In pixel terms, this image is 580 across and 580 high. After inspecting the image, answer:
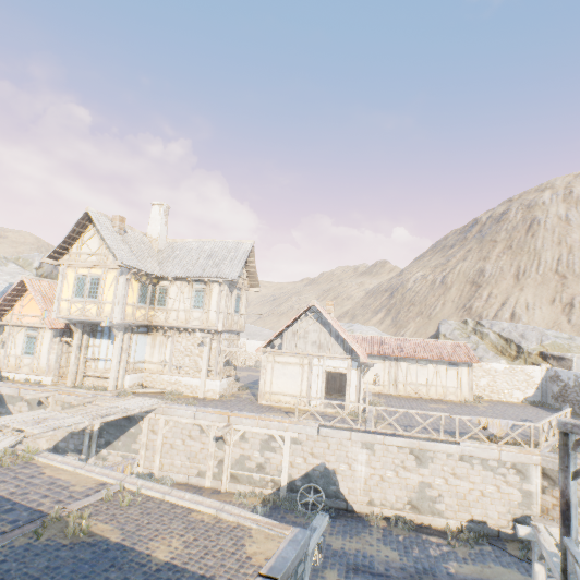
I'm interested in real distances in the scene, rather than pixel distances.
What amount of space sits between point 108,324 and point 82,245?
5.05 metres

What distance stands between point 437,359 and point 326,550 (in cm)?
1742

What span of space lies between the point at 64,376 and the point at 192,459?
1107cm

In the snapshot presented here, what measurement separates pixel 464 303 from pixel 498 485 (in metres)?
53.6

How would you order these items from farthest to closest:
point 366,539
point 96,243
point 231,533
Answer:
point 96,243
point 366,539
point 231,533

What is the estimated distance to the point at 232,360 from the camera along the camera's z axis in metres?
23.4

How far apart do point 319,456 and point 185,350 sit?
10.6m

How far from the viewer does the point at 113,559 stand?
6177 mm

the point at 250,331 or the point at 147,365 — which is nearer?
the point at 147,365

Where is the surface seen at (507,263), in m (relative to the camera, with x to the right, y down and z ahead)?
(41.69, -5.04, 65.50)

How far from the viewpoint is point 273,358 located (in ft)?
66.7

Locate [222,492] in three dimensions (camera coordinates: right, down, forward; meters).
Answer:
(-3.05, 9.25, 16.05)

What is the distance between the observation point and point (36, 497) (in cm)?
806

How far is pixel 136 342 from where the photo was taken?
70.2ft

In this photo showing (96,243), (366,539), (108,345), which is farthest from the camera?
(108,345)

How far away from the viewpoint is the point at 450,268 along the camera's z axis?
7700 centimetres

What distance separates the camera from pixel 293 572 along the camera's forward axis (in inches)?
264

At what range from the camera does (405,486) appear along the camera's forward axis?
580 inches

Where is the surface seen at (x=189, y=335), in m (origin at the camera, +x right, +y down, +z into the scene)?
(-6.24, 2.83, 21.87)

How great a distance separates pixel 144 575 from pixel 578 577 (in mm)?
6631

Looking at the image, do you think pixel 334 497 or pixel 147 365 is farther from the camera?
pixel 147 365

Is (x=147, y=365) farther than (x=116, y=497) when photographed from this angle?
Yes

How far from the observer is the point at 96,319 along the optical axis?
1911cm
